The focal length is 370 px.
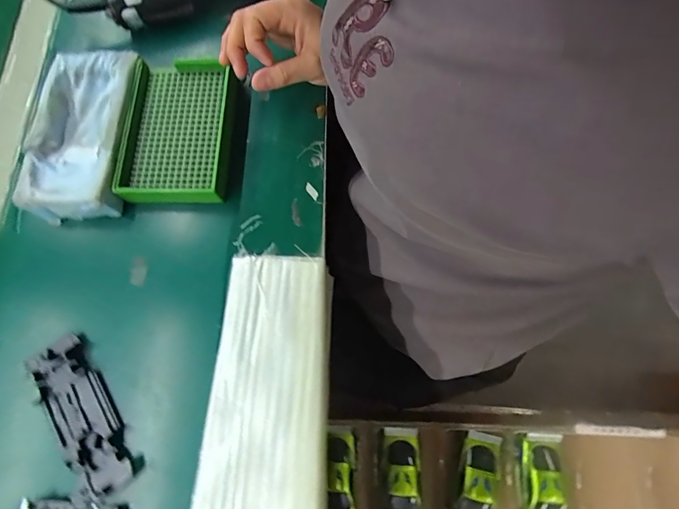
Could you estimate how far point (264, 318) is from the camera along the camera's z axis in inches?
12.07

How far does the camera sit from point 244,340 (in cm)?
30.1

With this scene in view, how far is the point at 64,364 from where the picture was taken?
0.982ft

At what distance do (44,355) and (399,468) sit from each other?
0.387 m

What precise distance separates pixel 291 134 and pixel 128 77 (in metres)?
0.158

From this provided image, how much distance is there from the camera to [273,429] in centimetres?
28.2

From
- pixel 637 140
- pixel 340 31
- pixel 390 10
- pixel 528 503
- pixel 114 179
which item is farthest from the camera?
pixel 528 503

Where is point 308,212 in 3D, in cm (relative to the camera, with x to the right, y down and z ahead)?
(-2.8, -3.7, 33.1)

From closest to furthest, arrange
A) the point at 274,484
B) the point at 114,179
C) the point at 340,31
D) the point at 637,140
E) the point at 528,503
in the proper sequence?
the point at 637,140 → the point at 340,31 → the point at 274,484 → the point at 114,179 → the point at 528,503

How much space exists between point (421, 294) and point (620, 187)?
20.7cm

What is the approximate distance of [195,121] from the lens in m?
0.346

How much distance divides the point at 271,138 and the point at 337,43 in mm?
134

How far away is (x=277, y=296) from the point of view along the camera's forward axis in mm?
311

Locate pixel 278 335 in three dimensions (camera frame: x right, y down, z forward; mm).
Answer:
(-49, 65, 301)

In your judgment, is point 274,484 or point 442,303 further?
point 442,303

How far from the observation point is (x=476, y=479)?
1.445ft

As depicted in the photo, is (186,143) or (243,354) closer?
(243,354)

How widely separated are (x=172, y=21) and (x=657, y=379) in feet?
3.253

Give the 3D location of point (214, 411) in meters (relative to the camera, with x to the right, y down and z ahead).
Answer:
(-0.095, 0.120, 0.286)

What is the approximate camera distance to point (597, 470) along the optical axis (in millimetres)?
452

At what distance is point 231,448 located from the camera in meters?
0.279

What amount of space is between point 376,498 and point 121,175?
1.487ft
